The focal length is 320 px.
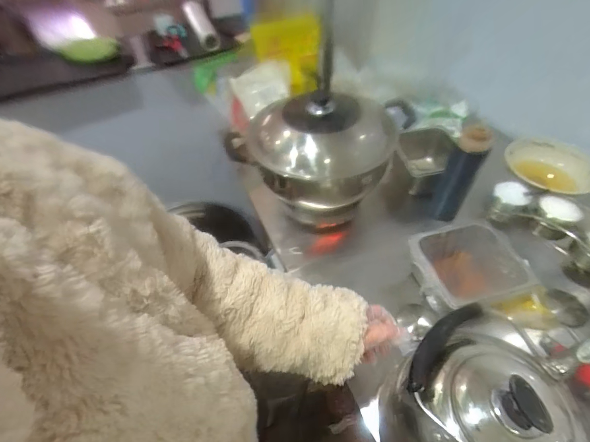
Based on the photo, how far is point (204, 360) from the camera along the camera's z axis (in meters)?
0.22

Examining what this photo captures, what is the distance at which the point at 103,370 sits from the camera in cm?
15.9

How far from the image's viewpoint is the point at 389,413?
48.8 centimetres

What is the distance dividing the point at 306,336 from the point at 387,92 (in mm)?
1052

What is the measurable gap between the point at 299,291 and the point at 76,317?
10.48 inches

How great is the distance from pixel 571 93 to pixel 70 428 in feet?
5.17

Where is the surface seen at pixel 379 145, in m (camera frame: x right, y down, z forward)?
(0.169, -0.152, 0.635)

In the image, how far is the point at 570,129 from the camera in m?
1.20

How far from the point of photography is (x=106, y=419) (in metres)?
0.15

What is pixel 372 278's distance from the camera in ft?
2.99

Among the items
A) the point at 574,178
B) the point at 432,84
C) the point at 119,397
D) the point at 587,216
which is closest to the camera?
the point at 119,397

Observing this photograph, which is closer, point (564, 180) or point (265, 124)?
point (265, 124)

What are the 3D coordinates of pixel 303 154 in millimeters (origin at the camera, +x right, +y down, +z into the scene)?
(15, -126, 601)

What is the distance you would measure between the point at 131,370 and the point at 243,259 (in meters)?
0.24

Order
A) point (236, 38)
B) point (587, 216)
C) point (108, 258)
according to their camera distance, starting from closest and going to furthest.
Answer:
1. point (108, 258)
2. point (587, 216)
3. point (236, 38)

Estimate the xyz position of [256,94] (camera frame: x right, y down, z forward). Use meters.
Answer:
(-0.115, -0.380, 0.946)

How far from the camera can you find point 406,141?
0.85 m

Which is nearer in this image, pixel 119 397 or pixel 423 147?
pixel 119 397

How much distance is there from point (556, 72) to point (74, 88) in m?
1.72

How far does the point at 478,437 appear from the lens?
0.37 metres

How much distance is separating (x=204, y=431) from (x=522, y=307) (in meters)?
0.59

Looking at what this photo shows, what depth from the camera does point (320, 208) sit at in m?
0.68
